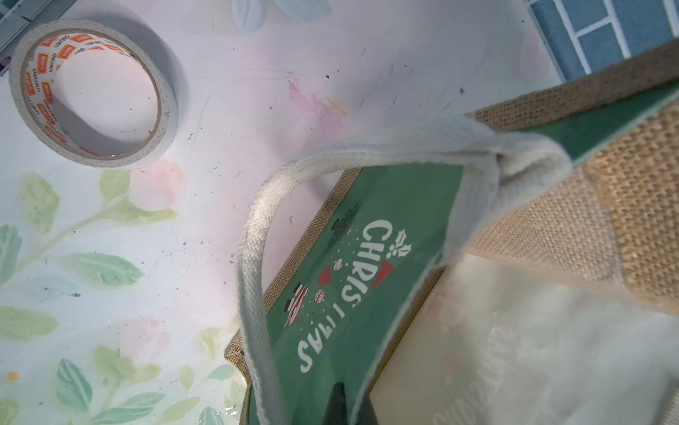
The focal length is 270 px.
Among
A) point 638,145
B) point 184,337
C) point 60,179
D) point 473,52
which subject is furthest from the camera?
point 473,52

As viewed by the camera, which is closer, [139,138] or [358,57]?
[139,138]

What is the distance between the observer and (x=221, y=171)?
0.822ft

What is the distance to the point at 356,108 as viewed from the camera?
0.908 feet

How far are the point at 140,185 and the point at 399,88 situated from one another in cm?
25.6

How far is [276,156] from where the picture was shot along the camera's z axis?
26.2 cm

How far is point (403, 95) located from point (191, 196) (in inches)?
9.00

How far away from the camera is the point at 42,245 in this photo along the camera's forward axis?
223 mm

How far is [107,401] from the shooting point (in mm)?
246

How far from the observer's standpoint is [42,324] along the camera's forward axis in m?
0.228

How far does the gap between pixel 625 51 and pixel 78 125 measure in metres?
0.507

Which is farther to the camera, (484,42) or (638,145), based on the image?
(484,42)

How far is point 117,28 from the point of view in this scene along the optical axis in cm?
22.1

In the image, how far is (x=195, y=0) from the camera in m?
0.232

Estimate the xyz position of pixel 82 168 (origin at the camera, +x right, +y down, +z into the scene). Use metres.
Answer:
(-0.202, -0.032, 0.225)

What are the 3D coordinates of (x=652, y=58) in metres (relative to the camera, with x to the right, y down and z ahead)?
(0.080, -0.037, 0.067)

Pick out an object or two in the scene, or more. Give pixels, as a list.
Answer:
- cream handle [255, 266]

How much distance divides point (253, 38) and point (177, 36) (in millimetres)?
59
